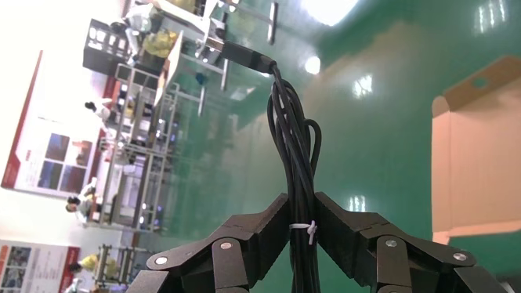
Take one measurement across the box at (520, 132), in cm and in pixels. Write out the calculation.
True size ≈ 25.4 cm
Opposite edges: (520, 59), (520, 229)
Size in pixels = 229 - 59 = 170 px
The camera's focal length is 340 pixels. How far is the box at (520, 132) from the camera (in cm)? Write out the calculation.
Distance = focal length · true size / size in pixels = 340 · 25.4 / 170 = 50.8 cm
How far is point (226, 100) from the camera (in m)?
4.066
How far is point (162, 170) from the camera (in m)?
5.994
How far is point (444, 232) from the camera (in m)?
0.621
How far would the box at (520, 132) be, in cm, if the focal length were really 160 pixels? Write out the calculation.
Distance = focal length · true size / size in pixels = 160 · 25.4 / 170 = 23.9 cm
